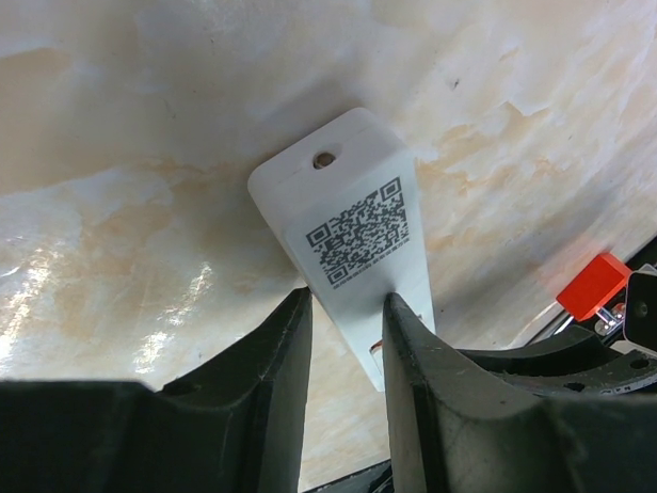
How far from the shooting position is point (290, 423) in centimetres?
10.0

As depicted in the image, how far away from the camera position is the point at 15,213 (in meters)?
0.087

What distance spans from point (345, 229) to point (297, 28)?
0.145ft

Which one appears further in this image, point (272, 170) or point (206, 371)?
point (272, 170)

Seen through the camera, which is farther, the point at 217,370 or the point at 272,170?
the point at 272,170

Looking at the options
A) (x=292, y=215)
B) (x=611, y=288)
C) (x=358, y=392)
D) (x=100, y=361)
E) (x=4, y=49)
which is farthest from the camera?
(x=611, y=288)

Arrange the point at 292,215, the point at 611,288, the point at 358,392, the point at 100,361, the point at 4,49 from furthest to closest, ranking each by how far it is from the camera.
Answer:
1. the point at 611,288
2. the point at 358,392
3. the point at 100,361
4. the point at 292,215
5. the point at 4,49

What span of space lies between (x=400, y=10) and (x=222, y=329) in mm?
105

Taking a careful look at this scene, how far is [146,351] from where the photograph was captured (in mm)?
136

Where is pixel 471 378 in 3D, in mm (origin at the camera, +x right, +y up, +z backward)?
(25, -23, -80)

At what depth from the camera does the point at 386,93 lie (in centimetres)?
11.3

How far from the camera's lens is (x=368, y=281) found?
0.422ft

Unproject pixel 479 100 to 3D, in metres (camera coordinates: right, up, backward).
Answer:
(0.045, 0.043, -0.135)

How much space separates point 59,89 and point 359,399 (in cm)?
24.2

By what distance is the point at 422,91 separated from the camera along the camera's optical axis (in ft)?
0.392

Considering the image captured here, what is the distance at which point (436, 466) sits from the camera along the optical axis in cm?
6.0

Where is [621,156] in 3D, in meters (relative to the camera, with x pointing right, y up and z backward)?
(0.147, 0.045, -0.225)

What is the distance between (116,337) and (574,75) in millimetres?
165

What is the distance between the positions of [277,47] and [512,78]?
8.0 cm

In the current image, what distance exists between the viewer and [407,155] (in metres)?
0.103

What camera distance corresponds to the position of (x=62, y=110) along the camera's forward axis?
0.078 meters

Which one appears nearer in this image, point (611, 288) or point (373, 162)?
point (373, 162)

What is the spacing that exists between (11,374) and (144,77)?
8.3 centimetres
